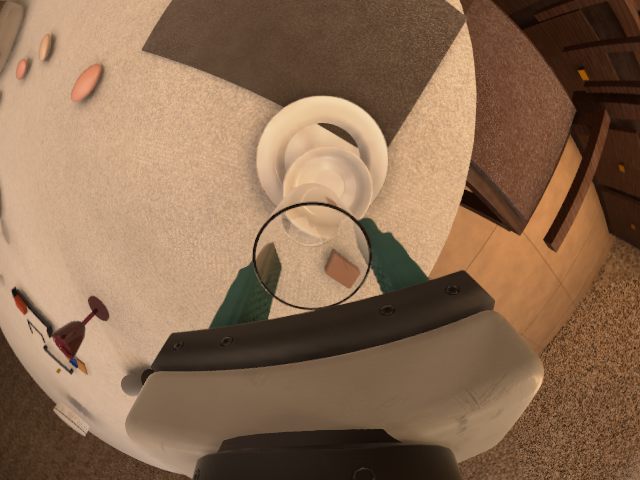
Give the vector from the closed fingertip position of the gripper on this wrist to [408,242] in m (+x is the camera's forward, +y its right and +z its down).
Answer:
(0.199, 0.147, 0.000)

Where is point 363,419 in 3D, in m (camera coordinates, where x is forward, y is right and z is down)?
(0.037, 0.008, 0.034)

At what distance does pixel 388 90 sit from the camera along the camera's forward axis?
0.29 meters

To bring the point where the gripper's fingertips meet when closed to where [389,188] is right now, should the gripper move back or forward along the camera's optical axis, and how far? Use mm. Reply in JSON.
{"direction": "forward", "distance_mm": 166}

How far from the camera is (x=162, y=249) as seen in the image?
14.90 inches

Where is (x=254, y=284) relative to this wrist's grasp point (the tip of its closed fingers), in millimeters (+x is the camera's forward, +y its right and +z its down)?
(-57, -33, 20)

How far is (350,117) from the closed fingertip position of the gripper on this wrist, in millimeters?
204

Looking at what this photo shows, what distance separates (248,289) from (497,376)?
0.11 meters

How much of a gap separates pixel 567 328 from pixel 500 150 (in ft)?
8.90

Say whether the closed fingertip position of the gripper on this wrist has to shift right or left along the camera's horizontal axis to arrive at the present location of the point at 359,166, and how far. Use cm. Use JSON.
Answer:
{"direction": "right", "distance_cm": 5.0}

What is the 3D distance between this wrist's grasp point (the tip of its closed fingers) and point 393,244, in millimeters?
72

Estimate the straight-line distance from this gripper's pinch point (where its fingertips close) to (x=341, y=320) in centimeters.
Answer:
12.0

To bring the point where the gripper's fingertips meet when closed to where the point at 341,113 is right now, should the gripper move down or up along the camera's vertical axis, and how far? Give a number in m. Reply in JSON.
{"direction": "up", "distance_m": 0.170}

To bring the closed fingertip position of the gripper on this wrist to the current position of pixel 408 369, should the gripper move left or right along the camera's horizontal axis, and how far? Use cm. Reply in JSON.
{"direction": "right", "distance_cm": 2.1}

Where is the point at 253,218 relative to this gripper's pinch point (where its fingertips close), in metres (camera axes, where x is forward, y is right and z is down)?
(0.178, -0.099, -0.037)

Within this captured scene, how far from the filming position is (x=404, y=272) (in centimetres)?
9.9

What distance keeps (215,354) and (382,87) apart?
356mm

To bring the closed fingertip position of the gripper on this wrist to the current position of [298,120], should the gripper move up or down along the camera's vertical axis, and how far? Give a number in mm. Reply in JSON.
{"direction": "up", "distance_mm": 161}

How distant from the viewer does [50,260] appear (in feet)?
1.25

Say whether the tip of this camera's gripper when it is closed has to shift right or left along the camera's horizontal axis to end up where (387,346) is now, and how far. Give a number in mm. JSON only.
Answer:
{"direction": "right", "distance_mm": 18}
